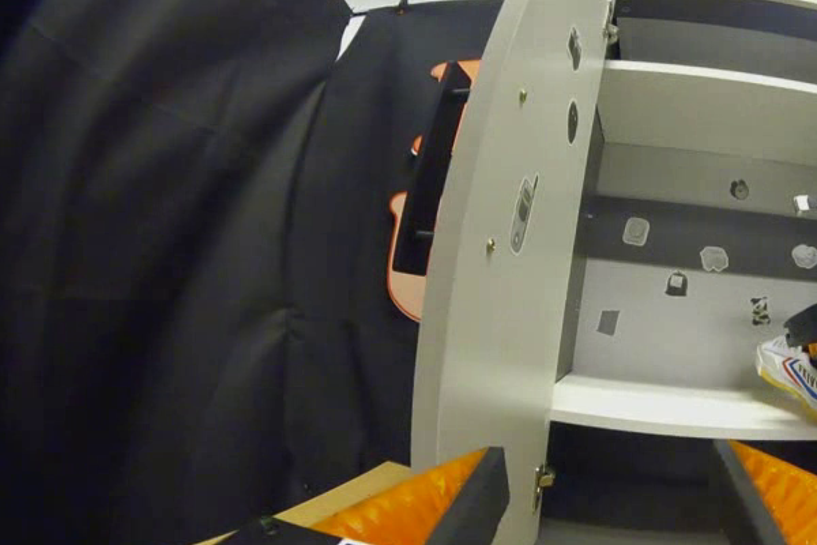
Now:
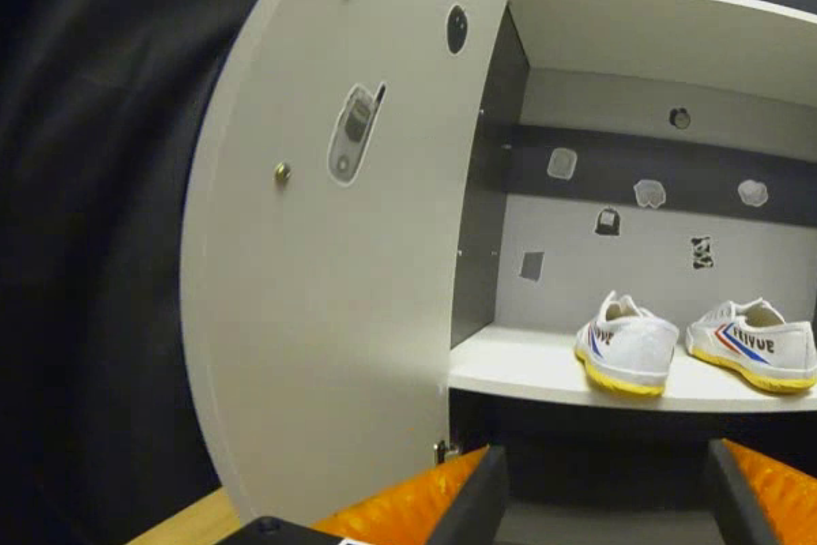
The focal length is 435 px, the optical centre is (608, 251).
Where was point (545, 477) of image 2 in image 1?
[602, 516]
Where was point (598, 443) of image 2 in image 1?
[654, 490]
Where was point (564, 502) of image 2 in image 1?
[620, 537]
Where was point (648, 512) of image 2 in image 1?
out of view
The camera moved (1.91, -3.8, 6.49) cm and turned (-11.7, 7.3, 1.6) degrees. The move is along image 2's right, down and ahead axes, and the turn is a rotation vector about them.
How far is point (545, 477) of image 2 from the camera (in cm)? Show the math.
Same point in image 1: (602, 516)
Lens distortion: too large to triangulate
Depth by eye ≈ 53.8 cm
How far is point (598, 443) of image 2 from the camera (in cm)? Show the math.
Same point in image 1: (654, 490)
Lens distortion: too large to triangulate
Depth by eye ≈ 65.2 cm
